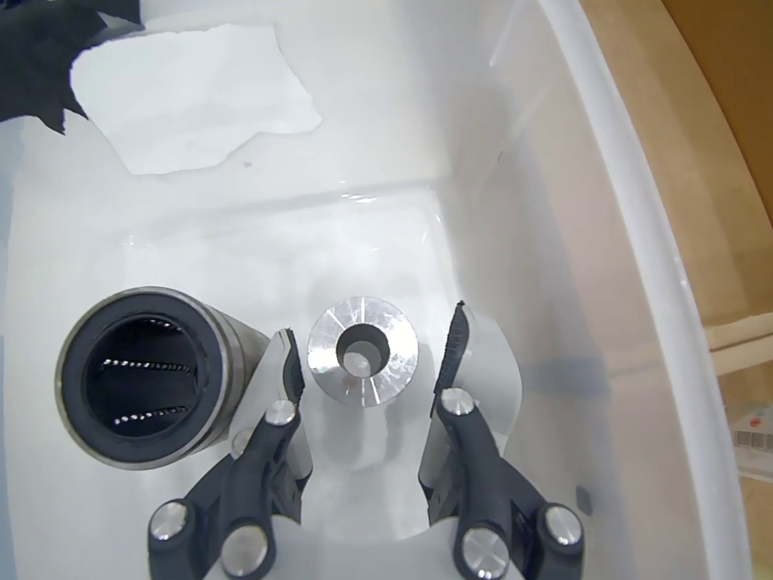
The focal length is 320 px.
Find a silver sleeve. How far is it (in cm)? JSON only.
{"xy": [395, 345], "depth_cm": 10.9}
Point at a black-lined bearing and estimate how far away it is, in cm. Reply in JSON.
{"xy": [143, 377], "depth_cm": 10.4}
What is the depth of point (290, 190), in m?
0.161
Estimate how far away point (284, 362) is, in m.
0.108
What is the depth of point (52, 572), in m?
0.141
